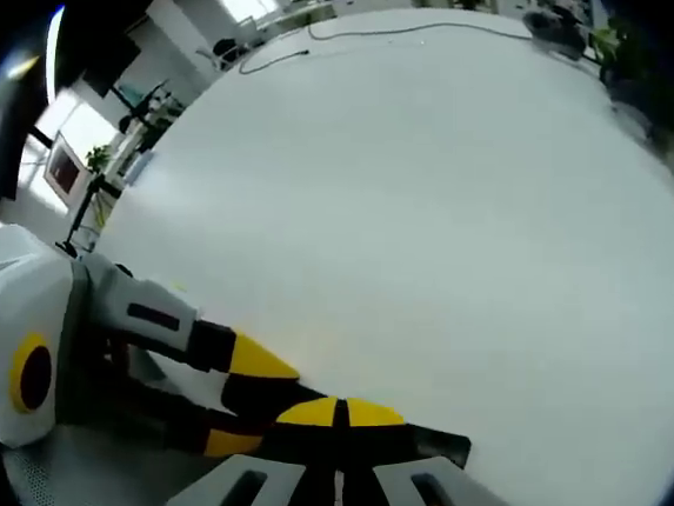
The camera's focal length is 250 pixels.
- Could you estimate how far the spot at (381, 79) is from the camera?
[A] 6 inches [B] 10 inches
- [B]
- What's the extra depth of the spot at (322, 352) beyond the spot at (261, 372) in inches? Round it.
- 1 inch
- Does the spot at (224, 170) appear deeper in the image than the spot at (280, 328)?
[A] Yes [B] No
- [A]
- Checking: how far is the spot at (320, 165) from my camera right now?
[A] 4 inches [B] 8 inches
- [B]
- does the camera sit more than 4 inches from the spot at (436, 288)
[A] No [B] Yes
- [B]
